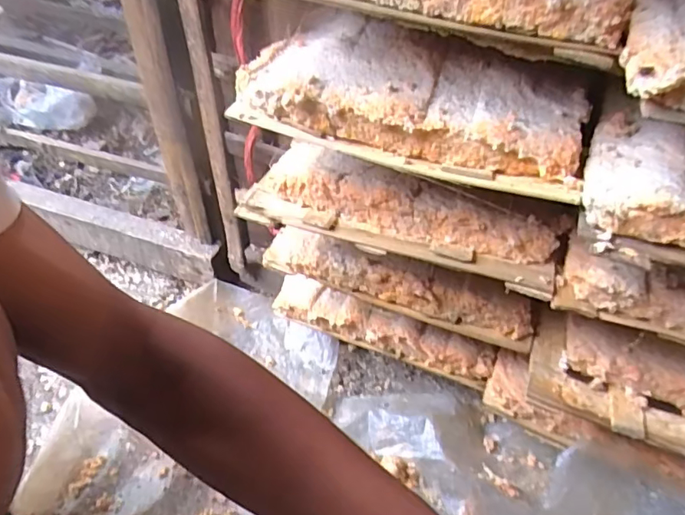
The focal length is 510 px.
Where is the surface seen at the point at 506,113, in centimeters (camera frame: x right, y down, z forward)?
(10.0, -8.8, 30.9)

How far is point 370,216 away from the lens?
380 millimetres

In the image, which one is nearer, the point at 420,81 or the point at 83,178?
the point at 420,81

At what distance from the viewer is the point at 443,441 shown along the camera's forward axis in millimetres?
484

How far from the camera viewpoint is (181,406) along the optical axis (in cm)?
28.3

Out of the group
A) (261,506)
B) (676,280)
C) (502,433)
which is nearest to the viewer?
(261,506)

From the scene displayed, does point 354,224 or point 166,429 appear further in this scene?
point 354,224

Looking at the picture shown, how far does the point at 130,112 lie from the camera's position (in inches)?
34.69

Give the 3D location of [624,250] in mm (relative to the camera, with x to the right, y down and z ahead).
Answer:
(155, -4, 277)

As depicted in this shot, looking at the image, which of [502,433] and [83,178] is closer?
[502,433]

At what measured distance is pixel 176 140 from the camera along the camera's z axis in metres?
0.51

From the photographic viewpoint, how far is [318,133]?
0.33 meters

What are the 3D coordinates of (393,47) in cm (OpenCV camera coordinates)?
(3.7, -15.1, 36.6)

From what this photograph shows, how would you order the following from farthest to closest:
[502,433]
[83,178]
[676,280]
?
[83,178]
[502,433]
[676,280]

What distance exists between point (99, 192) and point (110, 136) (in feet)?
0.44

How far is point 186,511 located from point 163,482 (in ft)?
0.12

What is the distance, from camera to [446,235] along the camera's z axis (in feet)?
1.20

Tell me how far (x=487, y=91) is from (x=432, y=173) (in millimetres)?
71

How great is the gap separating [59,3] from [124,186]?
1.321 ft

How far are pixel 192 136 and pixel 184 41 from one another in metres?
0.10

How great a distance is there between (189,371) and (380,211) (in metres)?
0.17

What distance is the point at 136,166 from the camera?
0.56 metres

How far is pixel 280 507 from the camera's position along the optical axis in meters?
0.28
